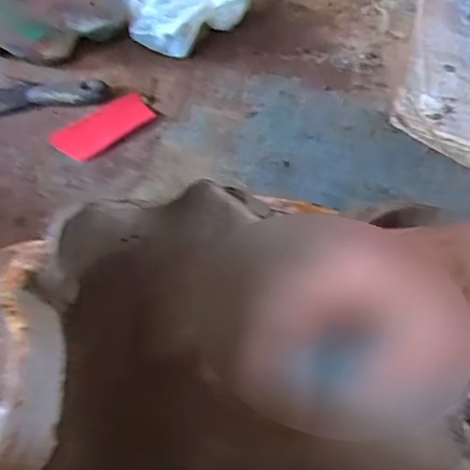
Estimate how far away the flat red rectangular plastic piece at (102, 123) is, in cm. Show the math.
Edges: (60, 152), (147, 104)
Physical size ≈ 11.1 cm
Size in pixels = √((147 - 60)² + (152 - 104)²) = 99 px
Focal length ≈ 560 px
Depth = focal length × physical size / size in pixels = 560 × 11.1 / 99 = 62.8 cm
